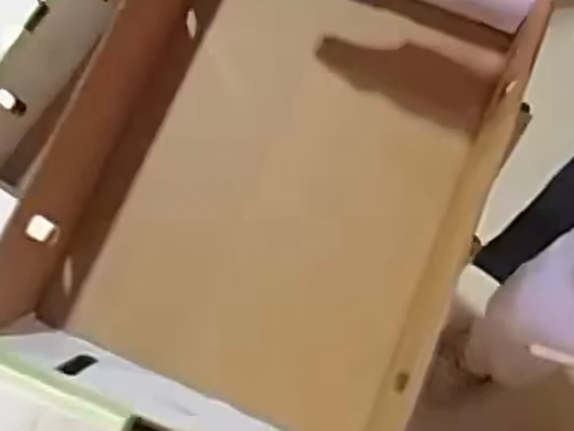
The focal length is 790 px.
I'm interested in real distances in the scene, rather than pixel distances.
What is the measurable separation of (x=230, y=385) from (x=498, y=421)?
2.050 ft

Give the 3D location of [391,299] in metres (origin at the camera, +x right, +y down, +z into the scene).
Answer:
(0.081, 0.064, 0.623)

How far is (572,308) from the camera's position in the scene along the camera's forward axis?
2.038ft

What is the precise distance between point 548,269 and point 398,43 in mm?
223

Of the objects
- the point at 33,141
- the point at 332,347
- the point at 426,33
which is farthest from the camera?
the point at 33,141

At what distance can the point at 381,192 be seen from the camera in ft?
2.115

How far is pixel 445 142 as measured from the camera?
0.648 m

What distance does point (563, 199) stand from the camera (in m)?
0.516

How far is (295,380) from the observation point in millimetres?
611

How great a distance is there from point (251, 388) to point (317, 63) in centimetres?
27.4

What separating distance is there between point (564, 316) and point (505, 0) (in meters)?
0.263

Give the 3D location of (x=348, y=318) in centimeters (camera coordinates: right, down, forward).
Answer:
(4.7, 7.8, 62.0)

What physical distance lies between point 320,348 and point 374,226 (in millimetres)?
105

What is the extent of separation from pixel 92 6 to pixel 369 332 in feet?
1.456

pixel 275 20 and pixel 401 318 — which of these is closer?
pixel 401 318

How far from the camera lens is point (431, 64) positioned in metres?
0.668

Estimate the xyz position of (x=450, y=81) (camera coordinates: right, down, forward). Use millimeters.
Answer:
(138, -114, 663)

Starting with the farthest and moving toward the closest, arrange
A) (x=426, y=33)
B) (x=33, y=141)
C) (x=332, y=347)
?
(x=33, y=141), (x=426, y=33), (x=332, y=347)

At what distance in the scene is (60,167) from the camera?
0.586m

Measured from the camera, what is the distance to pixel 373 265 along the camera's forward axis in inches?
24.90

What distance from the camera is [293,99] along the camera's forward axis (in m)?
0.666
